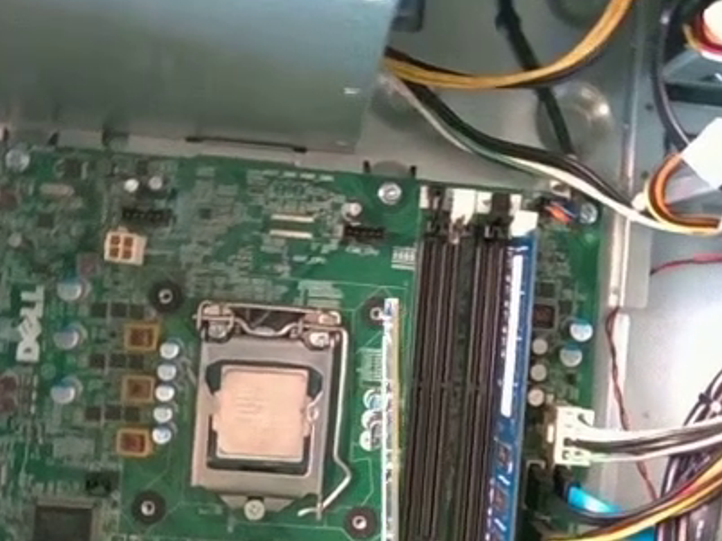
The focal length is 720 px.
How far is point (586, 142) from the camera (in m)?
0.27
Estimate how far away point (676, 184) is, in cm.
23.4
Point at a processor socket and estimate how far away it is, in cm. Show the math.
Position in the image: (273, 360)
Endpoints: (266, 507), (274, 306)
Apparent size = sqrt((274 - 266)^2 + (507 - 306)^2) = 201 px
Physical size: about 7.1 cm
Distance from the camera = focal length * physical size / apparent size = 720 * 7.1 / 201 = 25.4 cm
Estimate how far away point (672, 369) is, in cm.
28.0
